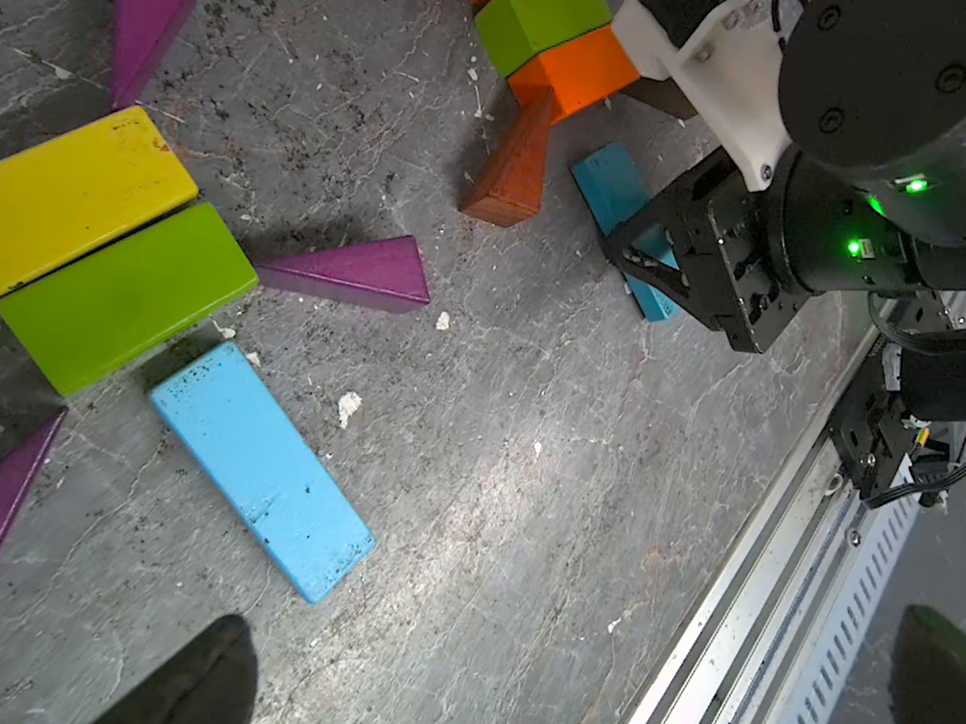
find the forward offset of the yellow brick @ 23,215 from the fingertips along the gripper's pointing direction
10.3 cm

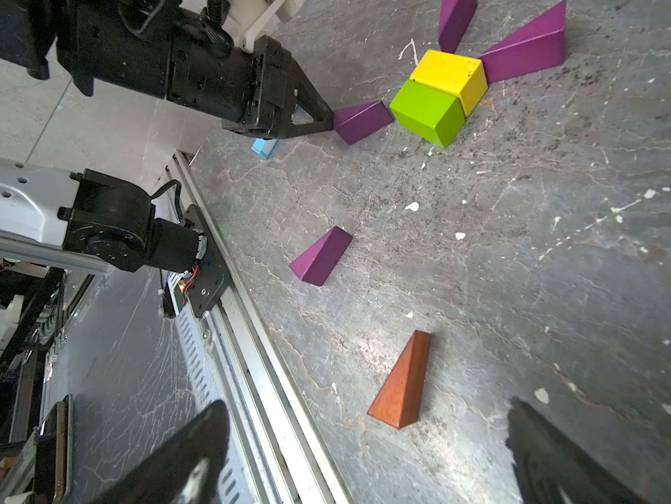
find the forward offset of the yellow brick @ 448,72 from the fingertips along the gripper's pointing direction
21.5 cm

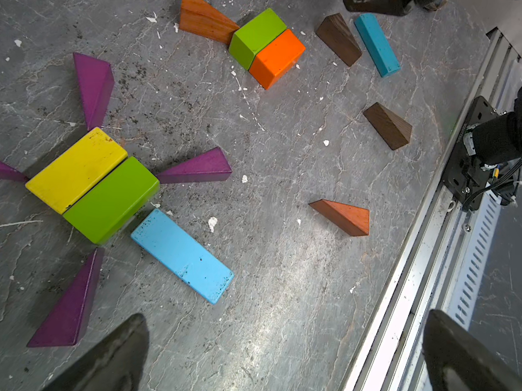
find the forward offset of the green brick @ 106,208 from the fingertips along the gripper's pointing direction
10.9 cm

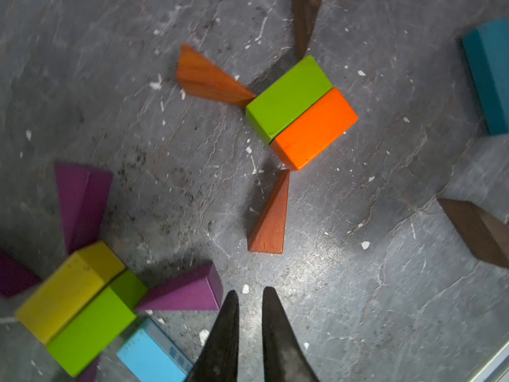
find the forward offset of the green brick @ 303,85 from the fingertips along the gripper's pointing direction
10.6 cm

